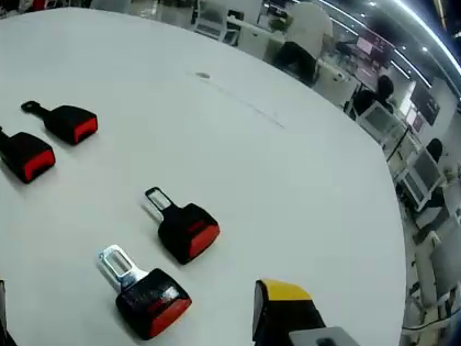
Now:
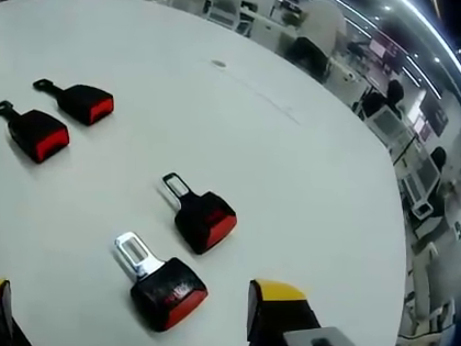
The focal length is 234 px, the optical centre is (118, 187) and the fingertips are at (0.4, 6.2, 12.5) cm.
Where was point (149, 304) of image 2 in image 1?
[133, 313]
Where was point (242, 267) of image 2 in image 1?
[226, 274]
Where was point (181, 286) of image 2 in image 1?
[164, 295]
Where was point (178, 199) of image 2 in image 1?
[160, 212]
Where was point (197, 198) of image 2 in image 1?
[178, 210]
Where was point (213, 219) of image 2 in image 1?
[194, 229]
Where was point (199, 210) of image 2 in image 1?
[181, 221]
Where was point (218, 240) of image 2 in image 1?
[202, 249]
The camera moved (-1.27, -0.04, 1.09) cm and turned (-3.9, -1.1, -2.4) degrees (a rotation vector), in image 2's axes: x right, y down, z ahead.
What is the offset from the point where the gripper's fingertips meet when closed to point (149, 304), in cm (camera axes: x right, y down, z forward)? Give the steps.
Same point in image 1: (133, 313)
Lens distortion: too large to triangulate
Depth by eye ≈ 16.4 cm
Right of the camera ≈ 2.4 cm
Down from the camera ≈ 9.1 cm
Offset = (right, down, depth) − fingertips = (2.4, 9.1, 16.4) − (0.4, 6.2, 12.5) = (2.0, 2.9, 3.9) cm
Between the fingers? no
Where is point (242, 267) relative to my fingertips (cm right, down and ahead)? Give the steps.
Same point in image 1: (226, 274)
Lens distortion: too large to triangulate
Depth by eye ≈ 21.0 cm
Right of the camera ≈ 12.9 cm
Down from the camera ≈ 8.4 cm
Offset = (right, down, depth) − fingertips = (12.9, 8.4, 21.0) − (0.4, 6.2, 12.5) = (12.5, 2.2, 8.5) cm
Between the fingers? no
